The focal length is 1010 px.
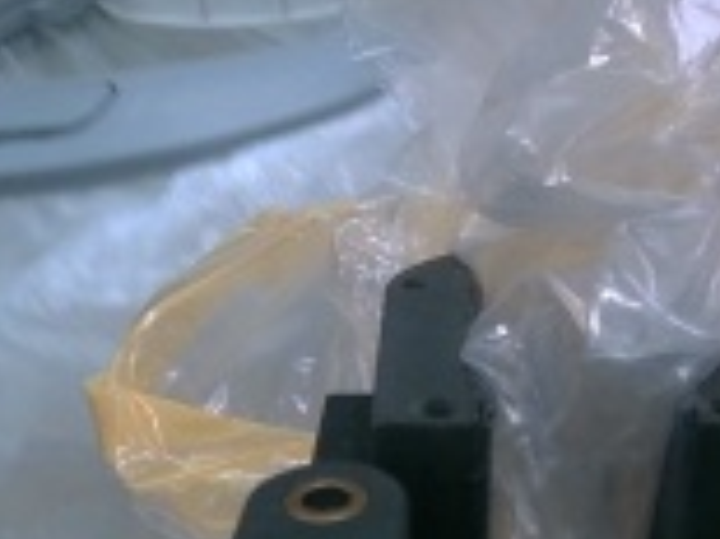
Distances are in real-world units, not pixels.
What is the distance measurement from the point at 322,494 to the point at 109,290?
157mm

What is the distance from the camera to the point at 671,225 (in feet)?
0.29

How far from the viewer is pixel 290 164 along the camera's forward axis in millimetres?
220

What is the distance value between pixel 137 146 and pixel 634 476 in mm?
161

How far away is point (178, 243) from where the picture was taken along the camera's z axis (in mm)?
216

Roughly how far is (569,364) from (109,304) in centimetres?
15.4

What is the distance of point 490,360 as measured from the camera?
0.09 meters

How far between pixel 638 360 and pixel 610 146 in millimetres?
21

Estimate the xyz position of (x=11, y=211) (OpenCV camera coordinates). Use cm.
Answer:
(-7.6, -1.3, 23.2)

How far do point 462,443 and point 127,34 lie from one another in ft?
1.14

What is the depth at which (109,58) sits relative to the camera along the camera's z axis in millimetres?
388

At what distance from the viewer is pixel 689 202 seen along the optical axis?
0.09 metres

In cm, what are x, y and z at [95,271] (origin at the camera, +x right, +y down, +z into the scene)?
(-5.6, 0.1, 22.3)

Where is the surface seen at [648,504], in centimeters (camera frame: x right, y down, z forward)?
(2.4, 2.0, 8.3)

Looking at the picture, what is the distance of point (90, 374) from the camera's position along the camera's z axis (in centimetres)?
22.6

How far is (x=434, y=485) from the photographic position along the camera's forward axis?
0.253 feet

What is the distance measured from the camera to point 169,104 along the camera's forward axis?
0.23 m
